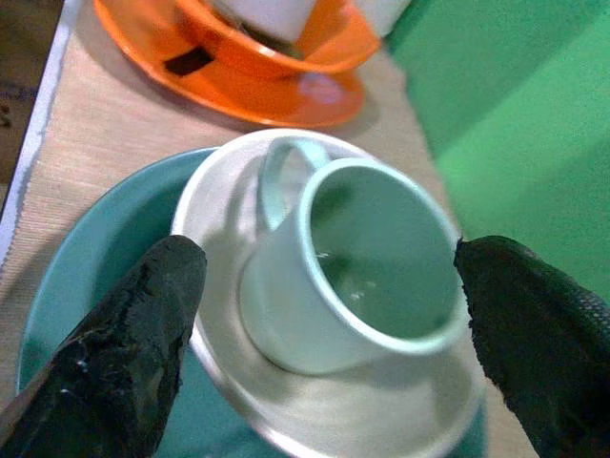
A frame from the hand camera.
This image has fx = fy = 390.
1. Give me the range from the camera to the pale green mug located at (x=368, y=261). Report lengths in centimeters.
19.3
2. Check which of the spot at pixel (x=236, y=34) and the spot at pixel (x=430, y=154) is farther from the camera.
spot at pixel (x=430, y=154)
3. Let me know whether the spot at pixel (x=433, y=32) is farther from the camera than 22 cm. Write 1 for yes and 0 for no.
1
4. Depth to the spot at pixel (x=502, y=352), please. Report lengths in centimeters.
8.1
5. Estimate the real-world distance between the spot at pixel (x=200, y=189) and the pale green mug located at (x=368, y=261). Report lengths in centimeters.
8.9
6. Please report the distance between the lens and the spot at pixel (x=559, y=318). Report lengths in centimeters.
6.5
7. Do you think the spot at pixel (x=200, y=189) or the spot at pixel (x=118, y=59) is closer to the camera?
spot at pixel (x=200, y=189)
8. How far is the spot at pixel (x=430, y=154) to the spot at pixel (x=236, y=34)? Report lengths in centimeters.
22.7
